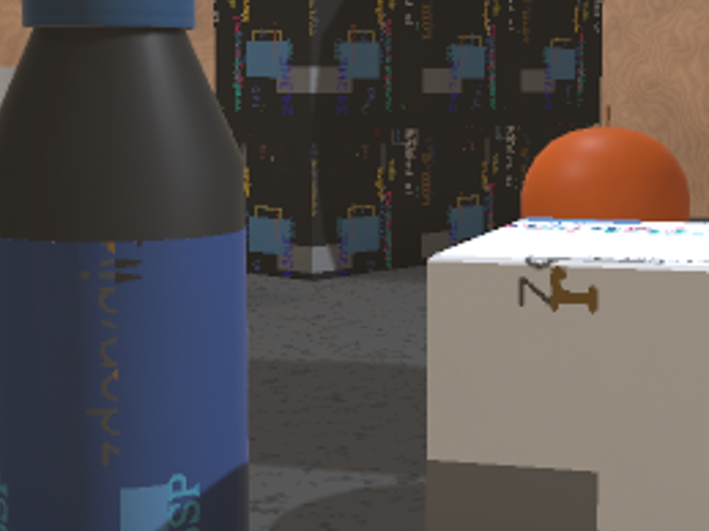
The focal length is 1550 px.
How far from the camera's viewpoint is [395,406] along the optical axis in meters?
0.468

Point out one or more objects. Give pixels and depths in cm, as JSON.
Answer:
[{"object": "bottle", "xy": [113, 318], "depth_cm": 26.2}]

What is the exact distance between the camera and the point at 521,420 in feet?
0.756

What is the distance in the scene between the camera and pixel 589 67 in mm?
907

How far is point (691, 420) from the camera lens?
8.75 inches

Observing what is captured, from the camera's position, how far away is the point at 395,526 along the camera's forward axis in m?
0.343

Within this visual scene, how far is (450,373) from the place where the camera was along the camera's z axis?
0.233 m

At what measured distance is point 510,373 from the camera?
0.755 feet

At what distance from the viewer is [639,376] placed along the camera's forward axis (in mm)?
224
